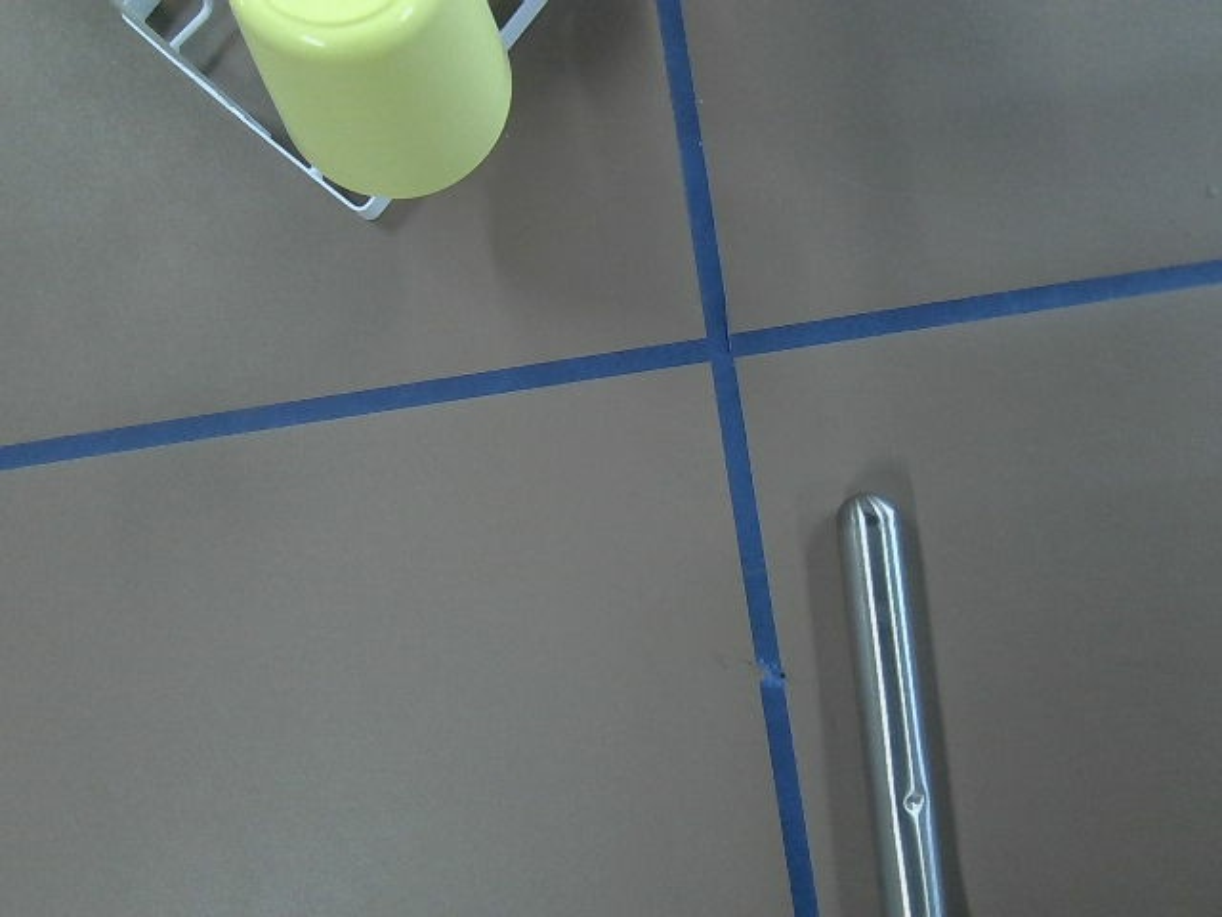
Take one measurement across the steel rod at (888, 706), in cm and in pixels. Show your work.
Physical span: about 2.5 cm
Opposite edges: (861, 710), (924, 703)
Span in pixels = sqrt((924 - 861)^2 + (710 - 703)^2) = 63 px
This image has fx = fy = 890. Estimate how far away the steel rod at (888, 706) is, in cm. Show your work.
Depth = focal length * physical span / span in pixels = 890 * 2.5 / 63 = 35.3 cm
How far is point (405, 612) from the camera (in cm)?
37.1
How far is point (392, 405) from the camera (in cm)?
37.1
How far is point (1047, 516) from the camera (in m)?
0.361
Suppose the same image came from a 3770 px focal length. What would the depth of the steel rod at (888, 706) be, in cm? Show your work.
Depth = focal length * physical span / span in pixels = 3770 * 2.5 / 63 = 149.6 cm
